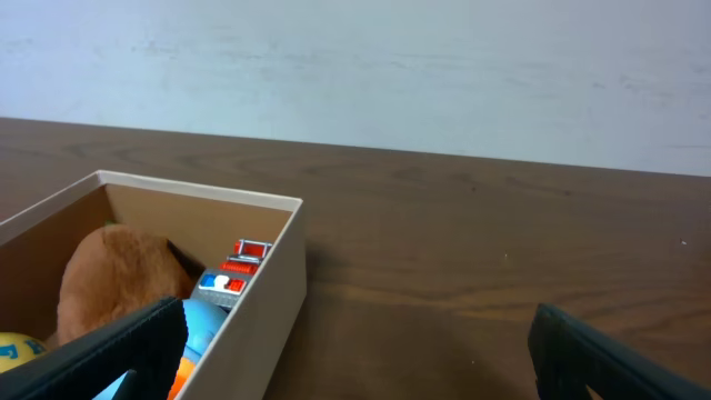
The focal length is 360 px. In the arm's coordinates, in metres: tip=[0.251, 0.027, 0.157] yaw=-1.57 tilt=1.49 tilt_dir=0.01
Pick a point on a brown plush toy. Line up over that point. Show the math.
Brown plush toy: at (124, 271)
Going straight down, the gripper lands: below the picture
Offset right in the picture ≈ -0.152 m
Offset up in the picture ≈ 0.113 m
Picture right, in the arm's axes = (cos(yaw), sin(yaw)) = (cos(-1.57), sin(-1.57)) = (0.001, -1.000)
Picture up, in the arm's axes = (-sin(yaw), cos(yaw)) = (1.000, 0.001)
Move = offset right × picture right + offset up × picture up = -0.152 × (0.001, -1.000) + 0.113 × (1.000, 0.001) = (0.113, 0.152) m
Goal = tip + move = (0.251, 0.027) + (0.113, 0.152) = (0.364, 0.179) m
Length of the move = √(0.113² + 0.152²) = 0.189 m
Lined up to begin with (within 0.02 m)? 0.189 ≥ 0.02, so no
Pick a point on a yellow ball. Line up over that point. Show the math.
Yellow ball: at (20, 348)
Going straight down, the gripper lands: below the picture
Offset right in the picture ≈ -0.192 m
Offset up in the picture ≈ 0.068 m
Picture right, in the arm's axes = (cos(yaw), sin(yaw)) = (cos(-1.57), sin(-1.57)) = (0.001, -1.000)
Picture up, in the arm's axes = (-sin(yaw), cos(yaw)) = (1.000, 0.001)
Move = offset right × picture right + offset up × picture up = -0.192 × (0.001, -1.000) + 0.068 × (1.000, 0.001) = (0.068, 0.192) m
Goal = tip + move = (0.251, 0.027) + (0.068, 0.192) = (0.319, 0.219) m
Length of the move = √(0.068² + 0.192²) = 0.204 m
Lined up to begin with (within 0.02 m)? 0.204 ≥ 0.02, so no
